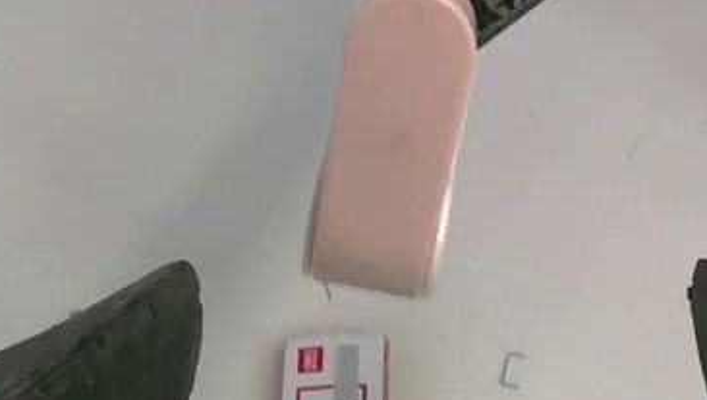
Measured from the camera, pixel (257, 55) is 40.8 cm away.
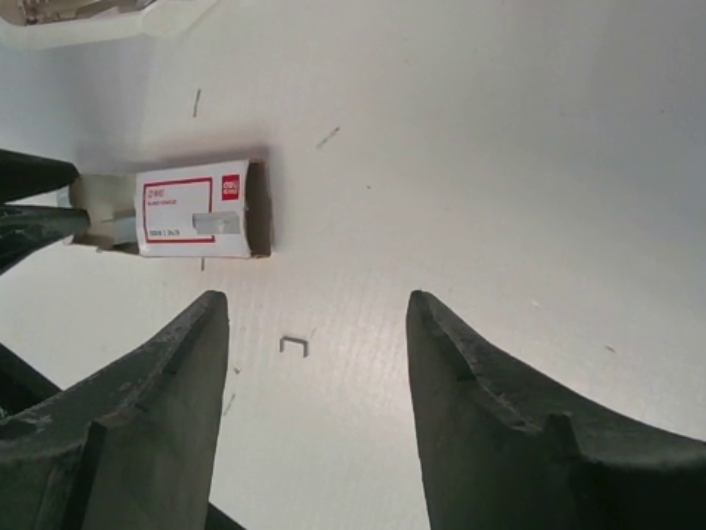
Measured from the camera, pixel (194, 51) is 26.8 cm away.
